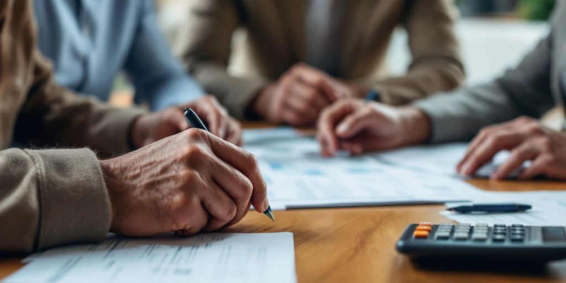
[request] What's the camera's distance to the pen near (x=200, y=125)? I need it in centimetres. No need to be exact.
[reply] About 81 centimetres.
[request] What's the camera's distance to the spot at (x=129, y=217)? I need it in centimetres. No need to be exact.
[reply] About 73 centimetres.
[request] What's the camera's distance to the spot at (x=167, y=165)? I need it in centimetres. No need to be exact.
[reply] About 74 centimetres.
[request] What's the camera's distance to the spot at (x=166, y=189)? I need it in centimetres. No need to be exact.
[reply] About 74 centimetres.
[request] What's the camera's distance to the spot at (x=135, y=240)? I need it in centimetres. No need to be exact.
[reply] About 74 centimetres.
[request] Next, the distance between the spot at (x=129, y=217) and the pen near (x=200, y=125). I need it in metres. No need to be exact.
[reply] The distance is about 0.12 metres.
